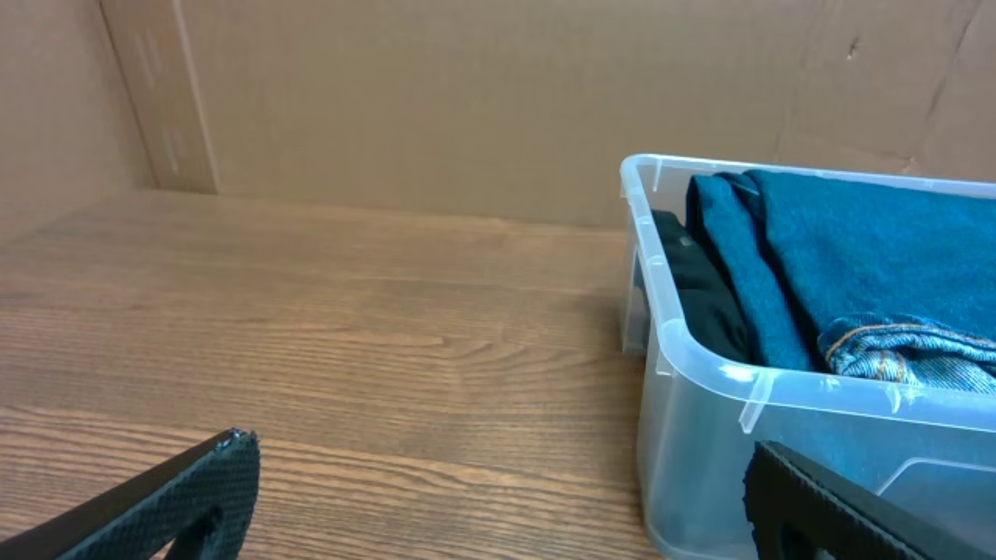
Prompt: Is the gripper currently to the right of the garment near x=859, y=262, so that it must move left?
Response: No.

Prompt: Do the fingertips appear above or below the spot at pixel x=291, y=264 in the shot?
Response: Below.

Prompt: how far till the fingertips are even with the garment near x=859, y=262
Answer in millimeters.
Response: 180 millimeters.

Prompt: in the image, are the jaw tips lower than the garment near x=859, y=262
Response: Yes.

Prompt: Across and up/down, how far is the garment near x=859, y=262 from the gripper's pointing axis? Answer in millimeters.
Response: 197 millimeters to the right, 38 millimeters down.

